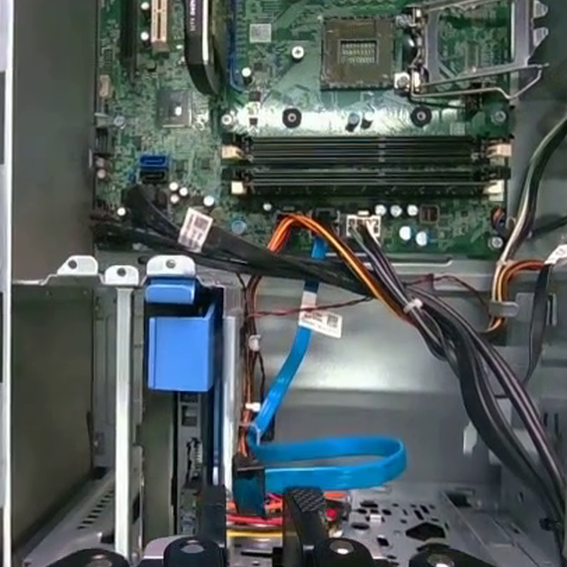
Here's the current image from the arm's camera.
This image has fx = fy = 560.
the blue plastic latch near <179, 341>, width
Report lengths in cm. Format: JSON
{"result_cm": 2}
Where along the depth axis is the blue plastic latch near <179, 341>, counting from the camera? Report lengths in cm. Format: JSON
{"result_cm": 20}
